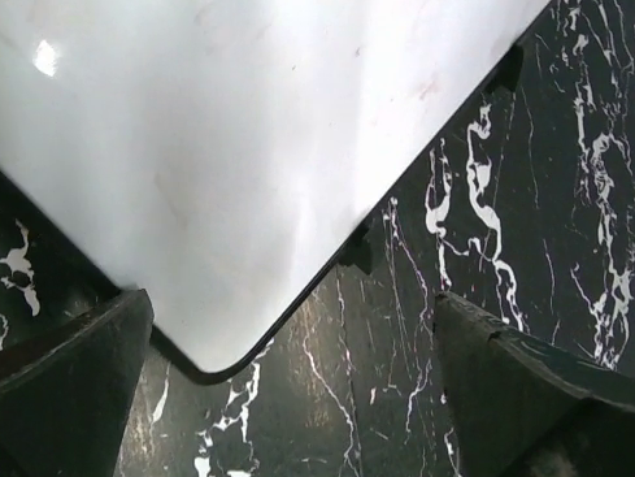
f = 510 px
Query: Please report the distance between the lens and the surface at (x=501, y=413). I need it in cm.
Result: 10.1 cm
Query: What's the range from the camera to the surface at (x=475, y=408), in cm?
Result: 11.4 cm
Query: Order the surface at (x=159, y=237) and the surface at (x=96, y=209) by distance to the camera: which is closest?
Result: the surface at (x=96, y=209)
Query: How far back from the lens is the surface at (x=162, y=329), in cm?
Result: 15.9 cm
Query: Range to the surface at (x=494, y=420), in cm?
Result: 10.4 cm
